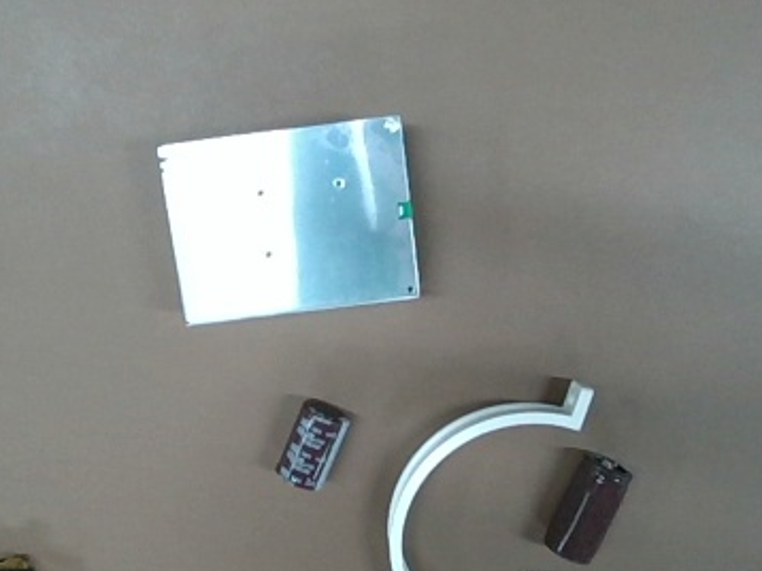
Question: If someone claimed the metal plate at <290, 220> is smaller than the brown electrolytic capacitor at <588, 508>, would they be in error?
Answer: yes

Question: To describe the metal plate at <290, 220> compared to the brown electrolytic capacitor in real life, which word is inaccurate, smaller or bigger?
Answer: smaller

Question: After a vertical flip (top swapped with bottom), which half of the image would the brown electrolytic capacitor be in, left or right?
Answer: right

